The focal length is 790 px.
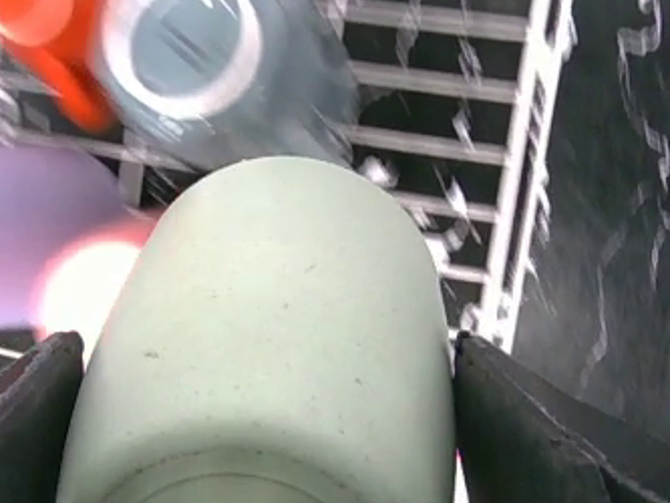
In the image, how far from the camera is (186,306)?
116 millimetres

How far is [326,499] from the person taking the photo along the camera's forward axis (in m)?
0.098

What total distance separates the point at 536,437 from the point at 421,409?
18mm

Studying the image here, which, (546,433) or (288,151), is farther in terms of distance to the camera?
(288,151)

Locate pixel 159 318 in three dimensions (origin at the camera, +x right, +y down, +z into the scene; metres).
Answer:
(-0.026, 0.010, 0.116)

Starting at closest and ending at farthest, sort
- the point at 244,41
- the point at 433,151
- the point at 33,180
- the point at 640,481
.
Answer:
the point at 640,481 < the point at 244,41 < the point at 33,180 < the point at 433,151

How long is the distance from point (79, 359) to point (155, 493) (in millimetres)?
46

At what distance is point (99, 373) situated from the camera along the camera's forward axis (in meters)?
0.114

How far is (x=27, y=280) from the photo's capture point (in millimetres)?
289

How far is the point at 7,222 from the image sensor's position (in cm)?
27.3

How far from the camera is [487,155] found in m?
0.386

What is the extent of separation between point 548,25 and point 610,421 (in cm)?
31.4

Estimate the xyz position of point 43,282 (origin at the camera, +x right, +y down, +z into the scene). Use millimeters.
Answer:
(-114, 12, 299)

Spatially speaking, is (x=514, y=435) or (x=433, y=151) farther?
(x=433, y=151)

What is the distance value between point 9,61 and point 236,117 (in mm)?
236

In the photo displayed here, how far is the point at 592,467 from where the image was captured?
0.284ft

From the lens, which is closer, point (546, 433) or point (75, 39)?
point (546, 433)

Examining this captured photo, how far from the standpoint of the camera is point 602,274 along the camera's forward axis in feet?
1.253

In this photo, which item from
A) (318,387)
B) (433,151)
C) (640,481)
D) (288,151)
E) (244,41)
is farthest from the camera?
(433,151)

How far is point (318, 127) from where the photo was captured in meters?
0.284

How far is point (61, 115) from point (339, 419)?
1.176 feet

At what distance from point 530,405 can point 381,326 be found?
25mm

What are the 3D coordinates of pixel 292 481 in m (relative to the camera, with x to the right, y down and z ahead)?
(-0.005, 0.028, 0.097)
